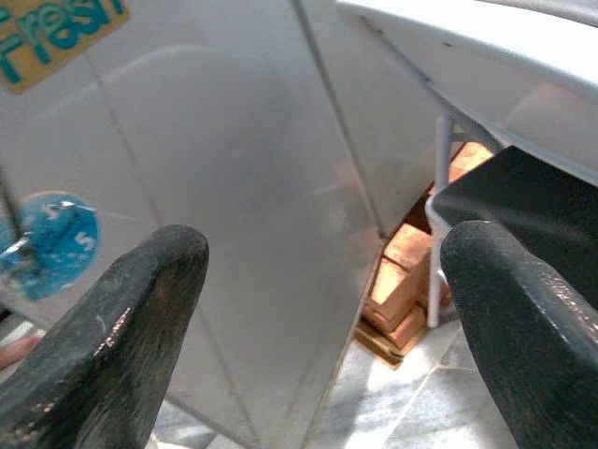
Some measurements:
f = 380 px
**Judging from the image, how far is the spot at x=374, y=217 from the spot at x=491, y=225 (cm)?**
The actual distance between the spot at x=374, y=217 and the spot at x=491, y=225 is close to 69.4 centimetres.

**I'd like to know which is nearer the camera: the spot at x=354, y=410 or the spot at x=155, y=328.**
Comparing the spot at x=354, y=410 and the spot at x=155, y=328, the smaller distance from the camera belongs to the spot at x=155, y=328.

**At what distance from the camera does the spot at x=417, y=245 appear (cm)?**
From the lens, the spot at x=417, y=245 is about 80.1 centimetres away.

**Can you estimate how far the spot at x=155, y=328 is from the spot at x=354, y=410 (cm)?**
The straight-line distance between the spot at x=354, y=410 and the spot at x=155, y=328 is 84.2 centimetres.

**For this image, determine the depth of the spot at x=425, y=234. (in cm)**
The spot at x=425, y=234 appears at a camera distance of 81.3 centimetres.

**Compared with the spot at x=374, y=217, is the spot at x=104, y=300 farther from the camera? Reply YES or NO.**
NO

